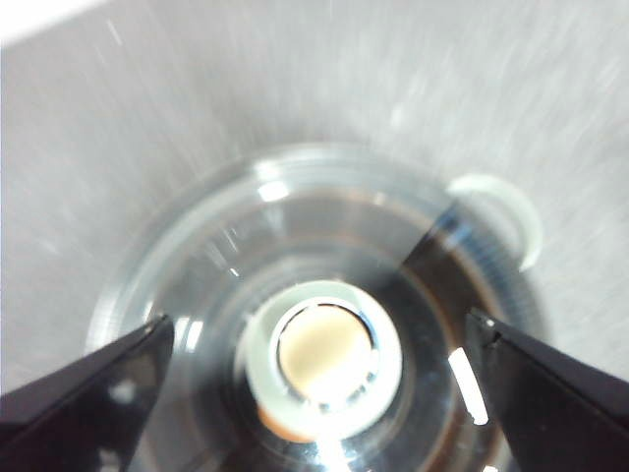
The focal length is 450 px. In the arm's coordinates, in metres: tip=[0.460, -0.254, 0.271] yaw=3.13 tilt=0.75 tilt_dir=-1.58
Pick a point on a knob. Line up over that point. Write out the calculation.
Knob: pixel (324, 355)
Going straight down, the gripper lands at: (322, 353)
Error right in the image ≈ 0.000 m
Error up in the image ≈ 0.000 m
Image right, in the arm's axes = (cos(yaw), sin(yaw)) = (cos(3.13), sin(3.13)) = (-1.000, 0.012)
Image up, in the arm's axes = (-sin(yaw), cos(yaw)) = (-0.012, -1.000)
Move = error right · image right + error up · image up = 0.000 · (-1.000, 0.012) + 0.000 · (-0.012, -1.000) = (0.000, 0.000) m
New position = tip + move = (0.460, -0.254) + (0.000, 0.000) = (0.460, -0.254) m
Distance to move = √(0.000² + 0.000²) = 0.000 m
Lined up to begin with (within 0.02 m)? 0.000 < 0.02, so yes
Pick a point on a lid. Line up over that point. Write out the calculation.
Lid: pixel (198, 256)
Going straight down, the gripper lands at: (322, 353)
Error right in the image ≈ -0.075 m
Error up in the image ≈ 0.065 m
Image right, in the arm's axes = (cos(yaw), sin(yaw)) = (cos(3.13), sin(3.13)) = (-1.000, 0.012)
Image up, in the arm's axes = (-sin(yaw), cos(yaw)) = (-0.012, -1.000)
Move = error right · image right + error up · image up = -0.075 · (-1.000, 0.012) + 0.065 · (-0.012, -1.000) = (0.074, -0.066) m
New position = tip + move = (0.460, -0.254) + (0.074, -0.066) = (0.534, -0.320) m
Distance to move = √(0.074² + (-0.066)²) = 0.099 m
Lined up to begin with (within 0.02 m)? 0.099 ≥ 0.02, so no
